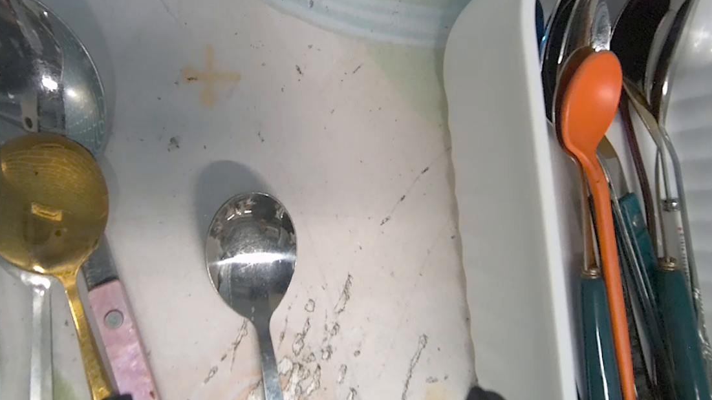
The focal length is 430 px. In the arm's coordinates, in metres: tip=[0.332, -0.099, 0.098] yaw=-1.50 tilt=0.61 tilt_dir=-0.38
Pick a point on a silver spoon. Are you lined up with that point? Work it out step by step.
Silver spoon: at (249, 246)
Where the gripper would land if lowered vertically: (242, 304)
Gap right in the image ≈ 0.001 m
Gap up in the image ≈ 0.021 m
Image right, in the arm's axes = (cos(yaw), sin(yaw)) = (cos(-1.50), sin(-1.50)) = (0.071, -0.997)
Image up, in the arm's axes = (-sin(yaw), cos(yaw)) = (0.997, 0.071)
Move = gap right * image right + gap up * image up = 0.001 * (0.071, -0.997) + 0.021 * (0.997, 0.071) = (0.021, 0.000) m
Goal = tip + move = (0.332, -0.099) + (0.021, 0.000) = (0.353, -0.099) m
Length of the move = sqrt(0.021^2 + 0.000^2) = 0.021 m
Lined up (within 0.02 m)? 0.021 >= 0.02, so no
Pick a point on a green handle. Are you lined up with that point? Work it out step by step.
Green handle: at (672, 284)
Where the gripper would land if lowered vertically: (242, 304)
Gap right in the image ≈ 0.211 m
Gap up in the image ≈ -0.004 m
Image right, in the arm's axes = (cos(yaw), sin(yaw)) = (cos(-1.50), sin(-1.50)) = (0.071, -0.997)
Image up, in the arm's axes = (-sin(yaw), cos(yaw)) = (0.997, 0.071)
Move = gap right * image right + gap up * image up = 0.211 * (0.071, -0.997) + (-0.004) * (0.997, 0.071) = (0.011, -0.211) m
Goal = tip + move = (0.332, -0.099) + (0.011, -0.211) = (0.343, -0.310) m
Length of the move = sqrt(0.011^2 + (-0.211)^2) = 0.211 m
Lined up (within 0.02 m)? 0.211 >= 0.02, so no
